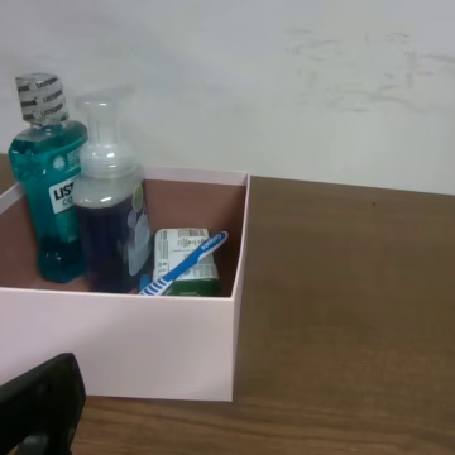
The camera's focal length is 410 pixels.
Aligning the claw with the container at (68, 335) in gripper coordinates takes 0.13 m to the left and 0.09 m down.
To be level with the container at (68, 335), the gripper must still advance 0.12 m.
